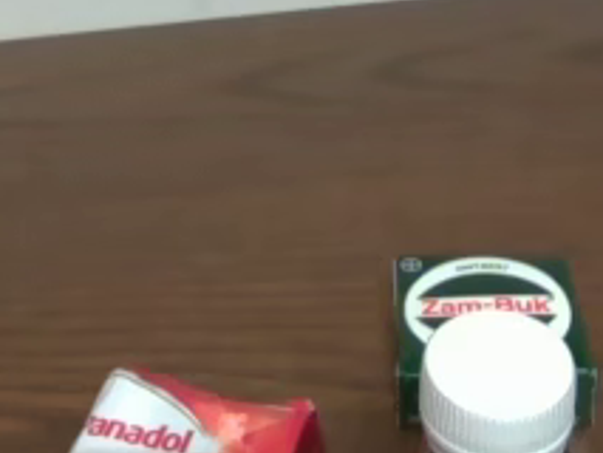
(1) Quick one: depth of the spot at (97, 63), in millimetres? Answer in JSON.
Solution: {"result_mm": 573}
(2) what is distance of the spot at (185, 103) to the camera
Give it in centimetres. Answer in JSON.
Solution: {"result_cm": 52.0}
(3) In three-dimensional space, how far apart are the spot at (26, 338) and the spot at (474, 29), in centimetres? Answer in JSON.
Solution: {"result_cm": 33.3}
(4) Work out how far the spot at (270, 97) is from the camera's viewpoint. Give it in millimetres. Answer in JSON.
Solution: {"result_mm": 517}
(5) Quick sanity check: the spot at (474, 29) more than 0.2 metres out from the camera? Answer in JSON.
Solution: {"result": true}
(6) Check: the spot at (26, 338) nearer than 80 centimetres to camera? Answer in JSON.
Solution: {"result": true}
